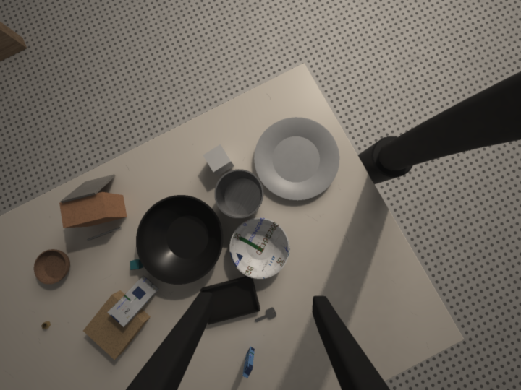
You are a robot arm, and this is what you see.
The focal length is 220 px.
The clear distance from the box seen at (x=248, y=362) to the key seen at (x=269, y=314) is 2 inches.
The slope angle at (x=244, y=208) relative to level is 0 deg.
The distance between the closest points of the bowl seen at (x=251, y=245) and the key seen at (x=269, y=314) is 3 inches.
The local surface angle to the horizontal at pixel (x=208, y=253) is 41 deg.
